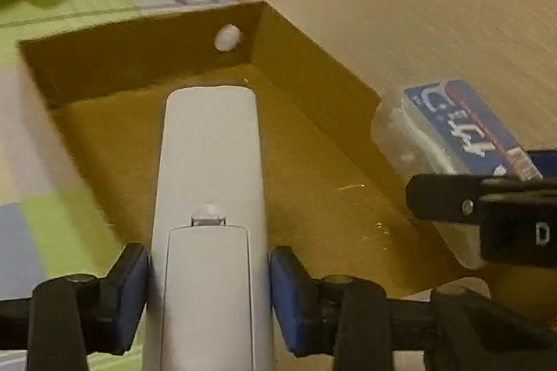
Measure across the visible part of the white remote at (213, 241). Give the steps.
Real size ≈ 3.6 cm
Edge pixels: (151, 241), (267, 241)
Size in pixels = 267 - 151 = 116 px
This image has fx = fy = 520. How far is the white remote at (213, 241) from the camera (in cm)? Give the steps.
Depth = focal length * real size / size in pixels = 520 * 3.6 / 116 = 16.1 cm
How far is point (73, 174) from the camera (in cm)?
25.6
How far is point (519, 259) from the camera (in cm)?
12.4
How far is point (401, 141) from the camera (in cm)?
21.1
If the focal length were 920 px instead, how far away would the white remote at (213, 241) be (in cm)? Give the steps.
Depth = focal length * real size / size in pixels = 920 * 3.6 / 116 = 28.6 cm
